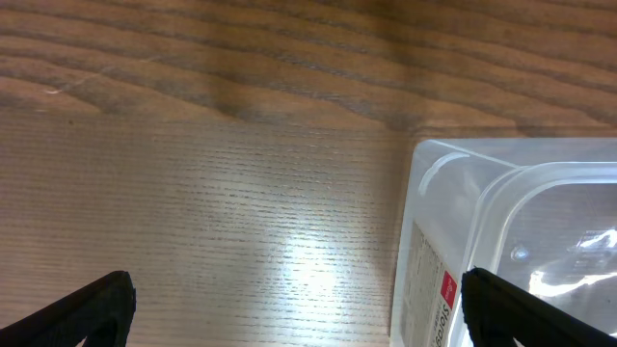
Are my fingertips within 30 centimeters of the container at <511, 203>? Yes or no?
Yes

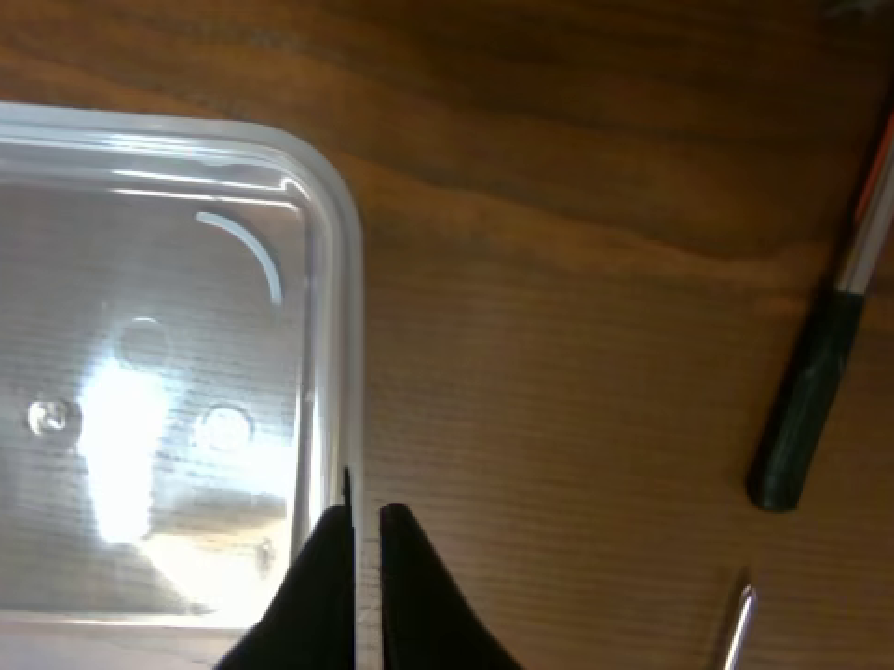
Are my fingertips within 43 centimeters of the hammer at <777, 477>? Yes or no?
Yes

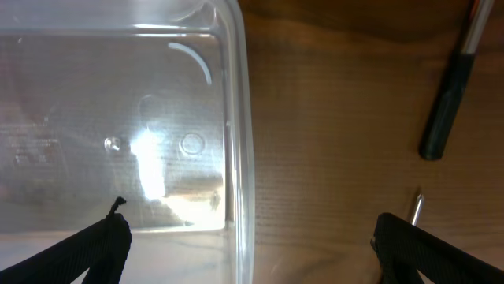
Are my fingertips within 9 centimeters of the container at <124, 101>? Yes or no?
No

